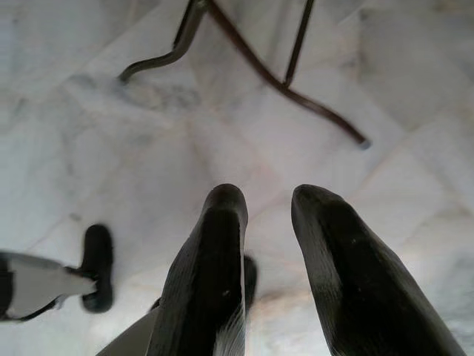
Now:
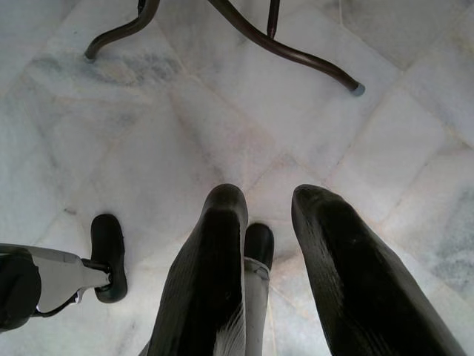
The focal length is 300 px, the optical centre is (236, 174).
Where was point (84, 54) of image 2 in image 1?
[119, 77]
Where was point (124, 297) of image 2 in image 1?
[107, 309]
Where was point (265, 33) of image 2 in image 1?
[282, 81]
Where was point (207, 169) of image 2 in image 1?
hidden
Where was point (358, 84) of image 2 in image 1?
[365, 139]
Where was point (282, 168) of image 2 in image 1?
[283, 207]
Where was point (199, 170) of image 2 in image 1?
[203, 197]
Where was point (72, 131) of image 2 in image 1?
[93, 143]
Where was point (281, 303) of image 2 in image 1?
[262, 345]
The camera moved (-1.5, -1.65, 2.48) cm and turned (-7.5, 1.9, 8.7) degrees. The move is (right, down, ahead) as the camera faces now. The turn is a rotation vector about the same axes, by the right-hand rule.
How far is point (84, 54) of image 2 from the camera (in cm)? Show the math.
In image 1: (119, 77)
Lens distortion: small
Without the rotation = (119, 77) rotated by (7.5, -1.9, -8.7) degrees = (84, 51)
Parallax in y = 51 - 54 = -3 px, too small to triangulate
Depth by eye ≈ 73.9 cm
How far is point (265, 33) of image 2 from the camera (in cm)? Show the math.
In image 1: (282, 81)
Lens distortion: small
Without the rotation = (282, 81) rotated by (7.5, -1.9, -8.7) degrees = (256, 31)
Parallax in x = 256 - 265 = -9 px, too small to triangulate
Depth by eye ≈ 68.6 cm
